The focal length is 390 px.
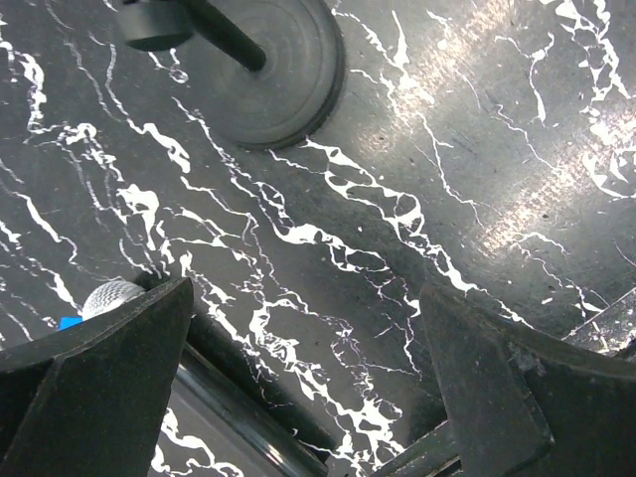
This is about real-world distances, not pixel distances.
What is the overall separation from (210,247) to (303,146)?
111 millimetres

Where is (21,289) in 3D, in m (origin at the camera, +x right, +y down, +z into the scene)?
(-0.281, 0.047, 0.373)

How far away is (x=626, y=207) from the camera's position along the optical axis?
9.33 inches

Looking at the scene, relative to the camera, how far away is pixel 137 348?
0.101 meters

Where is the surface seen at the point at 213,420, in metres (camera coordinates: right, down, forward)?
(-0.076, 0.139, 0.300)

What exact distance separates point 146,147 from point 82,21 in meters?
0.114

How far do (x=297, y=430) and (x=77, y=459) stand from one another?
271 mm

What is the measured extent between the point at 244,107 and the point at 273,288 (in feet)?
0.445

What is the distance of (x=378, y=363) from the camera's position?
0.294m

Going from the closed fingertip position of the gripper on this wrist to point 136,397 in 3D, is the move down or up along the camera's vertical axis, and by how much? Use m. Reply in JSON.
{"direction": "down", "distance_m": 0.023}

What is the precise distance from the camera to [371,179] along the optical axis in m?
0.273

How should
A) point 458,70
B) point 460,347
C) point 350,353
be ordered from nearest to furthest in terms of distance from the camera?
1. point 460,347
2. point 458,70
3. point 350,353

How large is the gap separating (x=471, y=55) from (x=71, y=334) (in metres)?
0.262

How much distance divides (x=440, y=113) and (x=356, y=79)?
62 mm

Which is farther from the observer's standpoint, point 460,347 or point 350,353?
point 350,353

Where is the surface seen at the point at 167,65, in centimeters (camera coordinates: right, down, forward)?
(-11.1, -13.6, 29.8)

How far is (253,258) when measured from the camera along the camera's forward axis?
306 mm

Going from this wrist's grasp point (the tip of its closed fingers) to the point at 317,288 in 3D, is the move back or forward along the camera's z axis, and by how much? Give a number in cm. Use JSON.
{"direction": "forward", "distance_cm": 14.7}

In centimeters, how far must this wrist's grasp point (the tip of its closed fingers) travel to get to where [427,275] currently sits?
15.1

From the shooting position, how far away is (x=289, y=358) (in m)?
0.312

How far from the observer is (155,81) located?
11.93 inches

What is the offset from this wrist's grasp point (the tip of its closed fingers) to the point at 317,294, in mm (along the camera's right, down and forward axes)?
(7, 22, 148)

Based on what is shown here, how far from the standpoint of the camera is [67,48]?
0.318 m

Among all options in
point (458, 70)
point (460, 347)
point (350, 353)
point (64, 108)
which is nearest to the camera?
point (460, 347)

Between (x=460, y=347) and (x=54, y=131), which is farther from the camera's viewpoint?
(x=54, y=131)

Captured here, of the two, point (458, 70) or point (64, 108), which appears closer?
point (458, 70)

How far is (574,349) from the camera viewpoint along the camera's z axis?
8.3 centimetres
